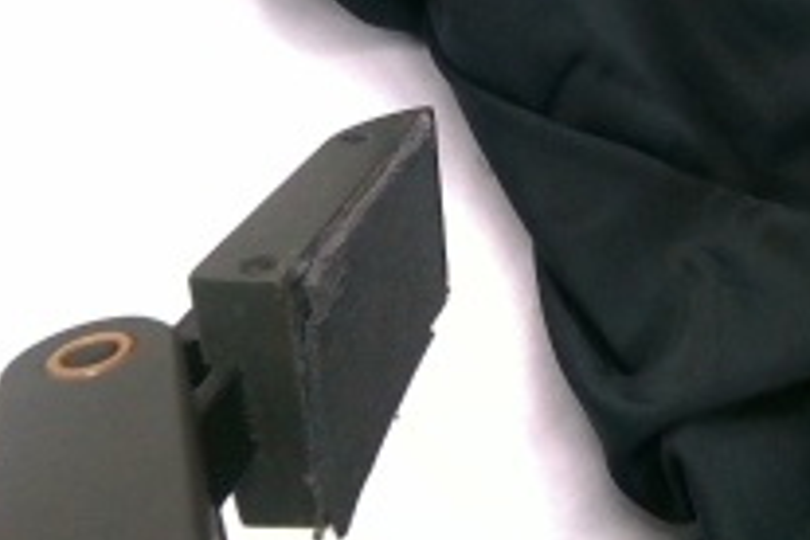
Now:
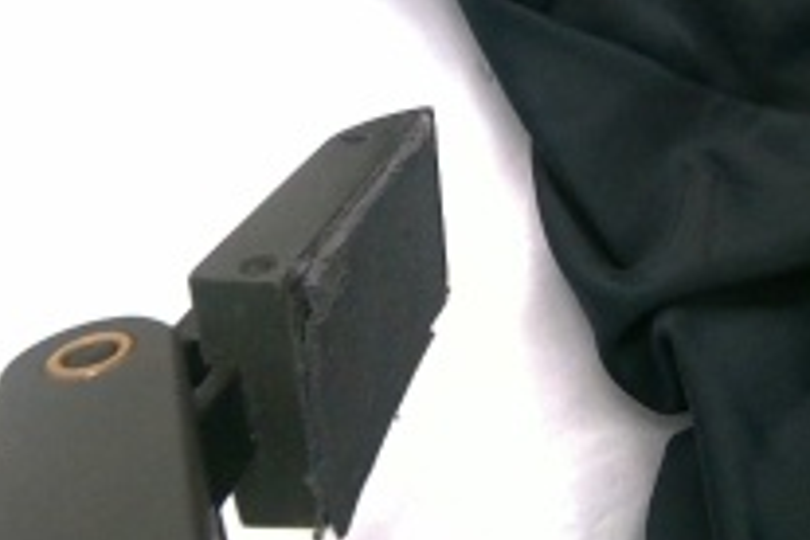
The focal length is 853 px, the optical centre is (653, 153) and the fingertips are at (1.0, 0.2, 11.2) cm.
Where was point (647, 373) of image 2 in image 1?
[656, 485]
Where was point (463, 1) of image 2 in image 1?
[461, 99]
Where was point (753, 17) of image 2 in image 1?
[754, 112]
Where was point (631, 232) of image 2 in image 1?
[637, 336]
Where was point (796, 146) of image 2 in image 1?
[800, 245]
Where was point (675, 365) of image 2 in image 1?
[683, 475]
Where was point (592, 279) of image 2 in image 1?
[602, 396]
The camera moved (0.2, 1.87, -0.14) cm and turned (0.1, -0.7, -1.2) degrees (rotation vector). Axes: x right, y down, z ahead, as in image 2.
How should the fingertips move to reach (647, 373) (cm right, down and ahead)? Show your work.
Same point in image 1: (656, 485)
Lens distortion: small
With the camera's turn undone = (656, 485) rotated by (-0.1, 0.7, 1.2) degrees = (659, 487)
Shift in y = 487 − 373 = 114 px
Pixels from centre = 487 − 153 = 334 px
Depth = (focal length × move down − pixels from centre × move ahead) / shift = (853 × 1.87 − 334 × (-0.14)) / 114 = (1595.11 − (-46.76)) / 114 = 1641.87 / 114 = 14.4 cm
Right of the camera = (x − centre x) × depth / focal length = (647 − 653) × 14.4 / 853 = -0.1 cm
Down from the camera = (y − centre y) × depth / focal length = (373 − 153) × 14.4 / 853 = 3.7 cm
From the fingertips = (right, down, depth) − fingertips = (-0.1, 3.7, 14.4) − (1.0, 0.2, 11.2) = (-1.1, 3.5, 3.2) cm
Would closing now pinch that exact spot? no
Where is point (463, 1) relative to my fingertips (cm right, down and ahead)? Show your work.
Same point in image 1: (461, 99)
Lens distortion: small
With the camera's turn undone = (461, 99) rotated by (-0.1, 0.7, 1.2) degrees = (473, 97)
Shift in y = 97 − 1 = 96 px
Pixels from centre = 97 − 153 = -56 px
Depth = (focal length × move down − pixels from centre × move ahead) / shift = (853 × 1.87 − (-56) × (-0.14)) / 96 = (1595.11 − 7.84) / 96 = 1587.27 / 96 = 16.5 cm
Right of the camera = (x − centre x) × depth / focal length = (463 − 653) × 16.5 / 853 = -3.7 cm
Down from the camera = (y − centre y) × depth / focal length = (1 − 153) × 16.5 / 853 = -2.9 cm
From the fingertips = (right, down, depth) − fingertips = (-3.7, -2.9, 16.5) − (1.0, 0.2, 11.2) = (-4.7, -3.1, 5.3) cm
Would closing now pinch that exact spot? no
